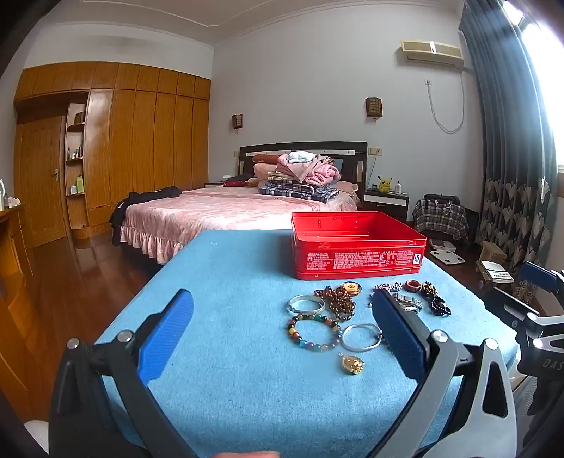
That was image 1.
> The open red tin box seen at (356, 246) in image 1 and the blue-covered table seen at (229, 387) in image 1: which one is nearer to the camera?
blue-covered table
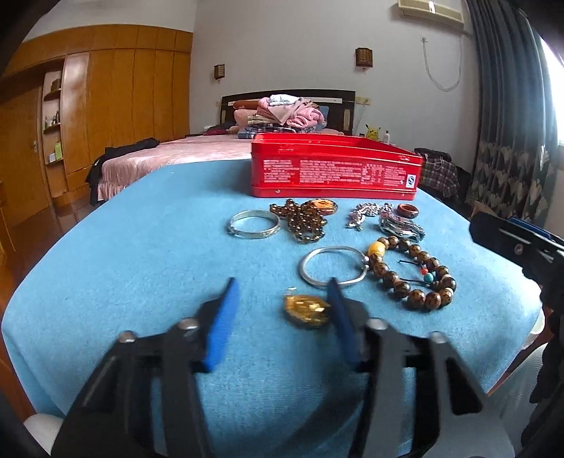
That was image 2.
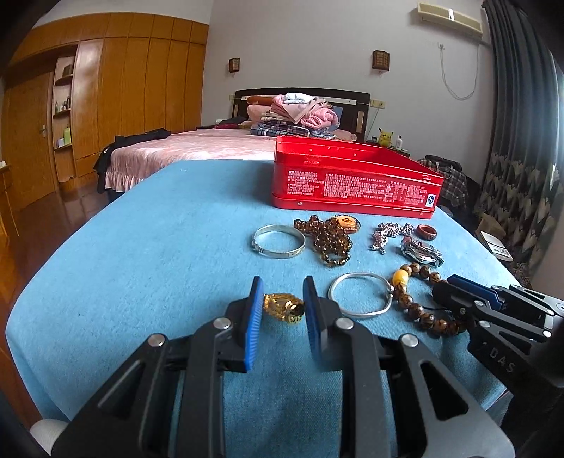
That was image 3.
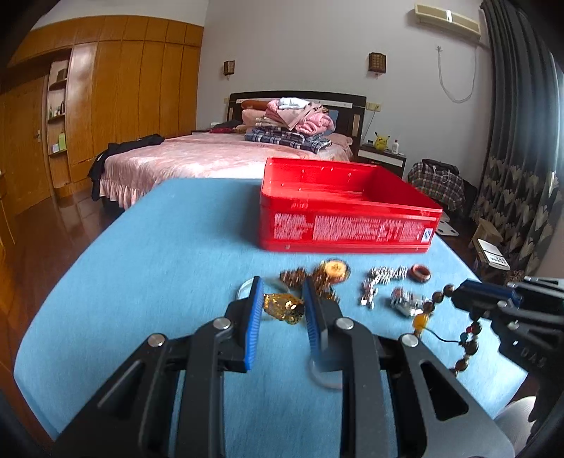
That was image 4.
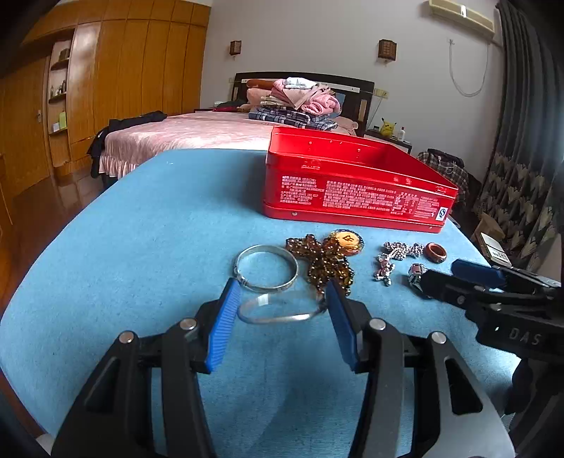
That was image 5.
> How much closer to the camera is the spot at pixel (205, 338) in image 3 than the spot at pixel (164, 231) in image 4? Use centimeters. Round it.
21
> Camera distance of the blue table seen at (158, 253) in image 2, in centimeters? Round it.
16
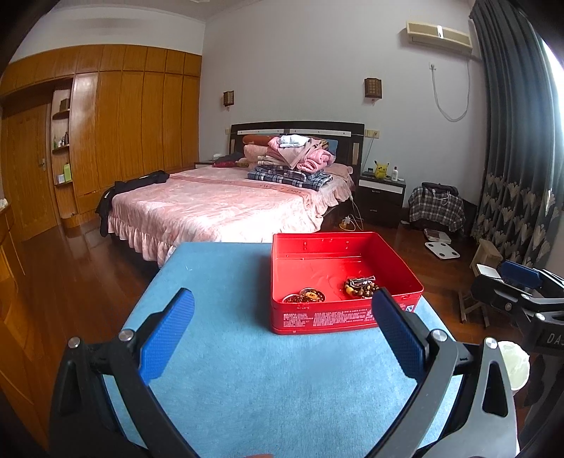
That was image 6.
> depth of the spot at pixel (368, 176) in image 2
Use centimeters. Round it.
26
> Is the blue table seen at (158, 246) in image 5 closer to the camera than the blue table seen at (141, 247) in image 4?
yes
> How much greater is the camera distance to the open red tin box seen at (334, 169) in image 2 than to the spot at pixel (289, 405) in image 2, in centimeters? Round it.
19
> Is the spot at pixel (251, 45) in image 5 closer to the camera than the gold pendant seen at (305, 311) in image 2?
no
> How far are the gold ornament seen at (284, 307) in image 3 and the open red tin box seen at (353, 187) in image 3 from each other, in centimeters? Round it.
19
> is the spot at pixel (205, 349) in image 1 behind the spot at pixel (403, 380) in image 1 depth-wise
yes
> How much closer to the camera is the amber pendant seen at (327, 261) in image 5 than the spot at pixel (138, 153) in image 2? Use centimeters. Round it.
111
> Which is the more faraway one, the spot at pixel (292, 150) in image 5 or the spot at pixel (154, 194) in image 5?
spot at pixel (292, 150) in image 5
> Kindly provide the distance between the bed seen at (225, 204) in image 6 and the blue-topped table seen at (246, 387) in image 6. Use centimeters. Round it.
93
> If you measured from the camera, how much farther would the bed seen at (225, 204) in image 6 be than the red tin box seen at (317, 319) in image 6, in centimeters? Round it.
76
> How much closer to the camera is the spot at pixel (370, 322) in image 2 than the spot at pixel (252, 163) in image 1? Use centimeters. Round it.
314
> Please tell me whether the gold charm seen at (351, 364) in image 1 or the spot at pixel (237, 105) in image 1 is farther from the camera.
spot at pixel (237, 105) in image 1
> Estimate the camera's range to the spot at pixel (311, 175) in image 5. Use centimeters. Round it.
20
